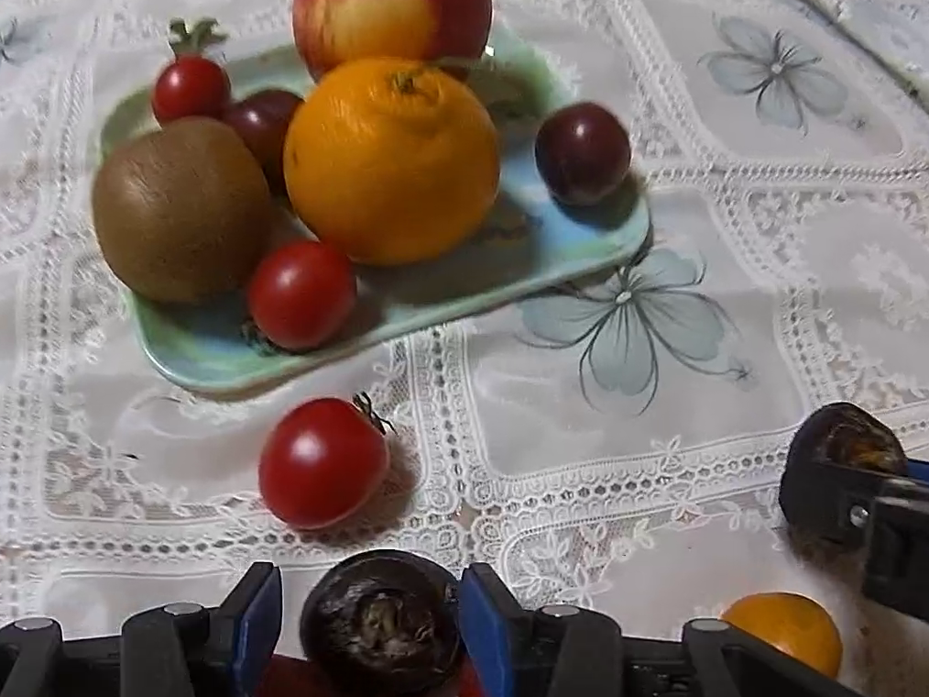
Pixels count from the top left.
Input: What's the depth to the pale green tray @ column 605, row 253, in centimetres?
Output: I'd say 23.2 centimetres.
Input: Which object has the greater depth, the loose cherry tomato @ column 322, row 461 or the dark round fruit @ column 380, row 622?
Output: The loose cherry tomato is the more distant one.
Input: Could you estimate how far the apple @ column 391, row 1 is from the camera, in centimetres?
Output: It's 20.0 centimetres away.
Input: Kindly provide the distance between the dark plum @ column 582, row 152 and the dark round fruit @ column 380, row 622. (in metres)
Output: They're about 0.175 metres apart.
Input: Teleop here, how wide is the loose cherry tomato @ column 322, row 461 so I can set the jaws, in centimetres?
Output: Close to 3.7 centimetres.
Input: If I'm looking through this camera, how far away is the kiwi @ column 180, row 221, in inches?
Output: I'd say 7.7 inches.
